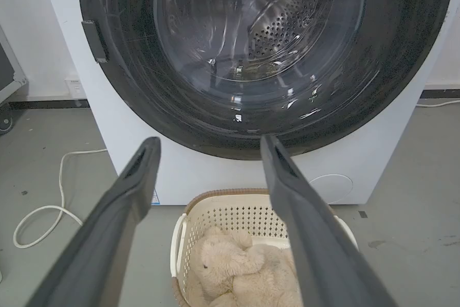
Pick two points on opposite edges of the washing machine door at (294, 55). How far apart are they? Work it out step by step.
Physical span ≈ 46.6 cm
Edge pixels: (106, 55), (426, 55)
Span in the image = 426 - 106 = 320 px
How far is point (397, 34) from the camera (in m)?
0.34
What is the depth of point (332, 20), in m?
0.40
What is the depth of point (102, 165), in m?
0.83
